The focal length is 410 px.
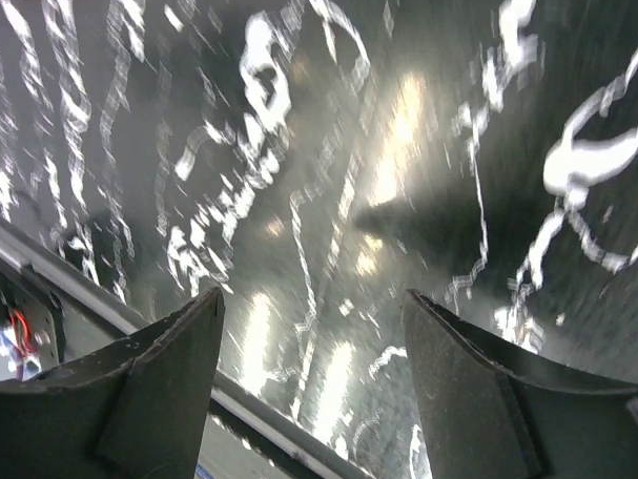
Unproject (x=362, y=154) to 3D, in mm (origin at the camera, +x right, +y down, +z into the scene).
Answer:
(17, -34, 167)

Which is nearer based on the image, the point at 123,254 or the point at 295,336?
the point at 295,336

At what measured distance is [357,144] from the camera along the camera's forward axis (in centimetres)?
16.7

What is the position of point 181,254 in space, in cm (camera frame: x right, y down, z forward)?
(-8.4, 0.9, 25.0)

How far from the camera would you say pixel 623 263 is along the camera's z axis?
0.423ft

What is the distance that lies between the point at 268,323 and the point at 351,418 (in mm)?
66

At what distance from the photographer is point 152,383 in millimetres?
85

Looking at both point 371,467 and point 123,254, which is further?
point 123,254

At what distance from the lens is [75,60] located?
252 millimetres

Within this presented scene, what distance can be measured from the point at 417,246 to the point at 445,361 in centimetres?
7.1

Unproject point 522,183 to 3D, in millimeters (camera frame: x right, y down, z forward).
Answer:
(68, -19, 138)

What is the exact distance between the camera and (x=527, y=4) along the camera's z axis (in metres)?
0.124

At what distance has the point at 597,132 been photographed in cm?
12.3

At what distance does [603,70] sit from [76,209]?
0.323 meters

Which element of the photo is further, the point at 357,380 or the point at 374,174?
the point at 357,380

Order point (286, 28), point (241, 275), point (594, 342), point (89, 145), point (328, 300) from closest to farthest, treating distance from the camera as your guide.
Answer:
point (594, 342) < point (286, 28) < point (328, 300) < point (241, 275) < point (89, 145)

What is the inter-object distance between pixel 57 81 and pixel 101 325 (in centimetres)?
18.7

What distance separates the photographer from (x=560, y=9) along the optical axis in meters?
0.120

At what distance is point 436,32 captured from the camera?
13.9cm

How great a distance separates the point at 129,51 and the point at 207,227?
0.105 metres

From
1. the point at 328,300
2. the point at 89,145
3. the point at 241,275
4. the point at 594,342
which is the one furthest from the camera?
the point at 89,145

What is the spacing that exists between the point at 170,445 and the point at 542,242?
12.9cm

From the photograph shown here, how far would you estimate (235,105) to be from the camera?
19.5 cm
